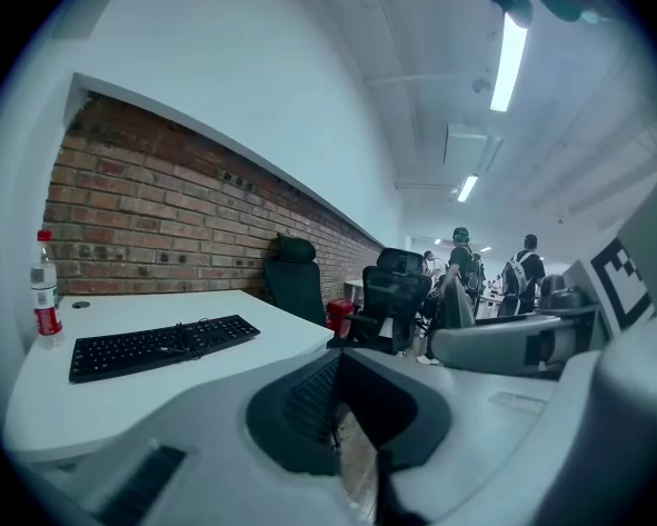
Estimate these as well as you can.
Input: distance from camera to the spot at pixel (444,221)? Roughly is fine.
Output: roughly 3.6 m
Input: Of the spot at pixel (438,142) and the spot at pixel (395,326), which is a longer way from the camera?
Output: the spot at pixel (438,142)
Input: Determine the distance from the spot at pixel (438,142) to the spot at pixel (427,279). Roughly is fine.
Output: roughly 2.5 m
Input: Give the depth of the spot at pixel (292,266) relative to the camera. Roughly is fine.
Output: roughly 1.0 m
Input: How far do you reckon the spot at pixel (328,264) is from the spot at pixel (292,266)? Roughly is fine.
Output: roughly 0.7 m
